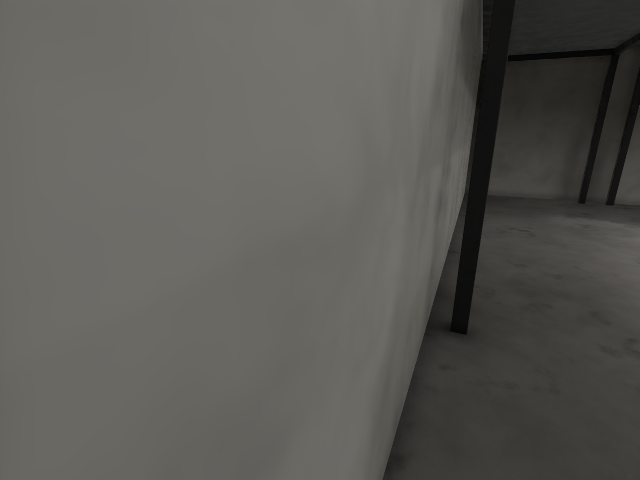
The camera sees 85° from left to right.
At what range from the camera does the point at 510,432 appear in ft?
1.496

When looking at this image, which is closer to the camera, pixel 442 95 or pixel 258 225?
pixel 258 225

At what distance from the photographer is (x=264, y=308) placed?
0.107 metres

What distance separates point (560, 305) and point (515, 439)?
463mm

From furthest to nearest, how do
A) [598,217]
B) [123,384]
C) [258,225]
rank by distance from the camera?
[598,217] > [258,225] > [123,384]

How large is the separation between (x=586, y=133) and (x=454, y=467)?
2.108 meters

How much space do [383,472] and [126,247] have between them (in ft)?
1.430

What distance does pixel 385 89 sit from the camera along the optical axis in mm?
201

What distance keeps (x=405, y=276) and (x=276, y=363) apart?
0.264 meters

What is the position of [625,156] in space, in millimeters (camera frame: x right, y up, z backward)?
(1543, 422, -1778)

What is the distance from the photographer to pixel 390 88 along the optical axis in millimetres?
211

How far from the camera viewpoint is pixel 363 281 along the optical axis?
0.210 meters

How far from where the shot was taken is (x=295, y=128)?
0.110 meters

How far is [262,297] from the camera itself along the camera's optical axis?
0.343ft

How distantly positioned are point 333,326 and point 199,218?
0.109m

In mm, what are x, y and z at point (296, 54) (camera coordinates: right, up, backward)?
(-7, 55, -105)

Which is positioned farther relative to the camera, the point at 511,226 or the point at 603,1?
the point at 511,226

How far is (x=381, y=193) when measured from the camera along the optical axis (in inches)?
8.80

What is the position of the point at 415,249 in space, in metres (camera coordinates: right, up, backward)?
(0.110, -0.011, -0.407)

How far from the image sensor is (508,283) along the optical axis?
2.958 ft

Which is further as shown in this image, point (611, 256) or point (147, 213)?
point (611, 256)

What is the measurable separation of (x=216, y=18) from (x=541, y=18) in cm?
160.7

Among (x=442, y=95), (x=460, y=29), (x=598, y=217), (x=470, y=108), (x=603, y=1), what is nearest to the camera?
(x=442, y=95)
